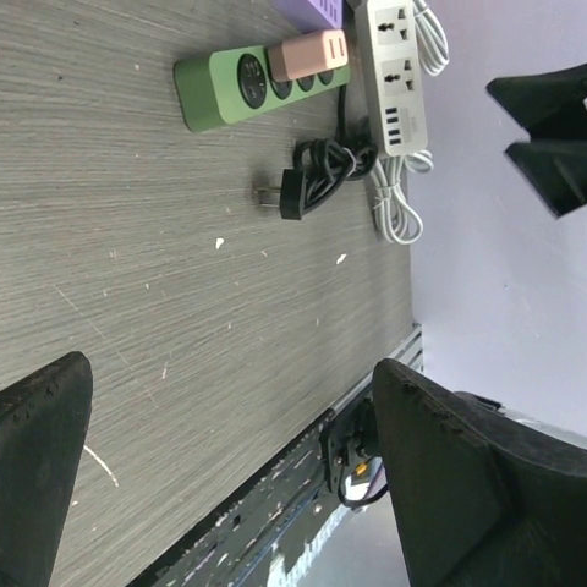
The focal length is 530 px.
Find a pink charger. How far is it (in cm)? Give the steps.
Position in the image: (312, 54)
Edge pixels: (270, 65), (345, 45)
Apparent size = sqrt((345 - 270)**2 + (65 - 45)**2) = 78 px
True size ~ 5.5 cm
Depth = focal length * true size / apparent size = 530 * 5.5 / 78 = 37.4 cm
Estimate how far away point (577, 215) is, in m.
0.712
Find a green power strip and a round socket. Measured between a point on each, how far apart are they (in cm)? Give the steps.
Green power strip: at (229, 91), depth ~ 34.3 cm
Round socket: at (251, 67), depth ~ 36.2 cm
Gap across the image ~ 2.8 cm
Depth gap = 36.2 - 34.3 = 1.9 cm
Distance = sqrt(gap across the image**2 + depth gap**2) = sqrt(2.8**2 + 1.9**2) = 3.4 cm
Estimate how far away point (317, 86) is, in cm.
45.7
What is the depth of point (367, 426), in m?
0.604
